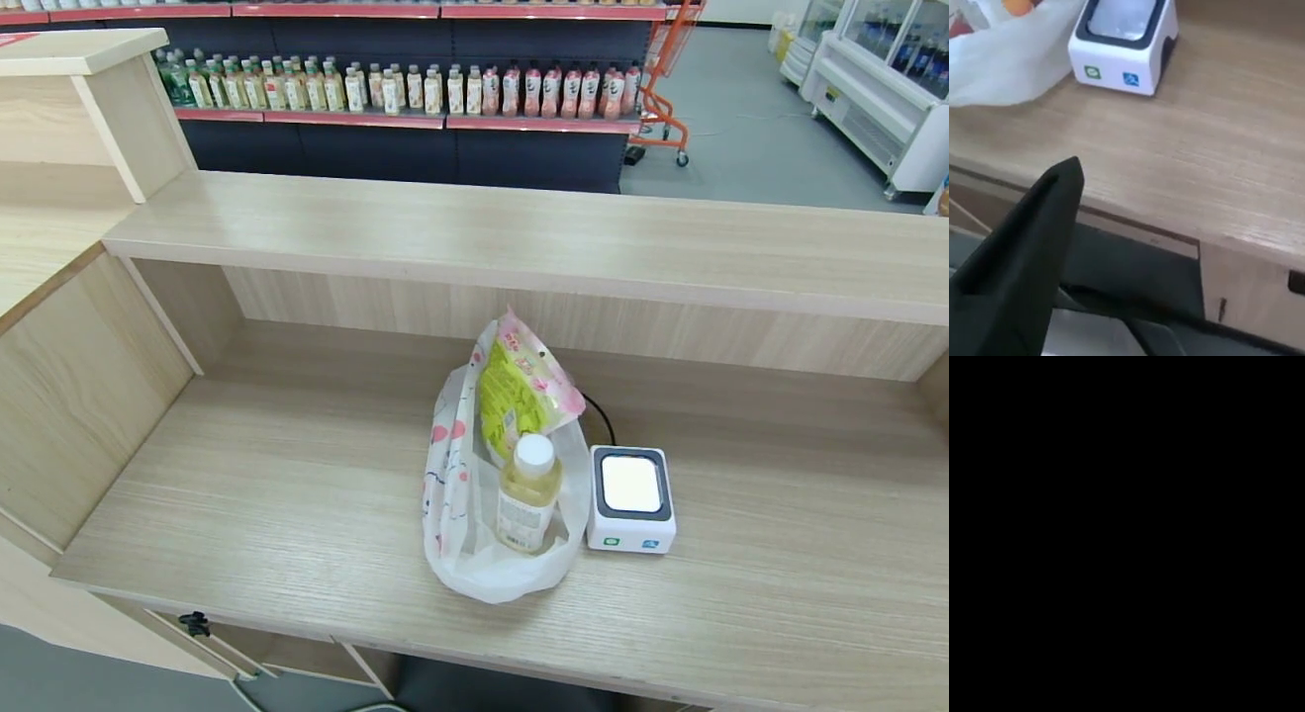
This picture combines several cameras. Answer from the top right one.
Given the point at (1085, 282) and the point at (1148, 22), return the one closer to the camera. Pretty sure it's the point at (1148, 22).
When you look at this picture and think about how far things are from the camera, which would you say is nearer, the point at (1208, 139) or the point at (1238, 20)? The point at (1208, 139), it seems.
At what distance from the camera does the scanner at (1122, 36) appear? 44.3 centimetres or so.
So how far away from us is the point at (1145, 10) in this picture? About 45.4 centimetres from the camera.
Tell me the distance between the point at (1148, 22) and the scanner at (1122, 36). Best guess: 3.2 centimetres.
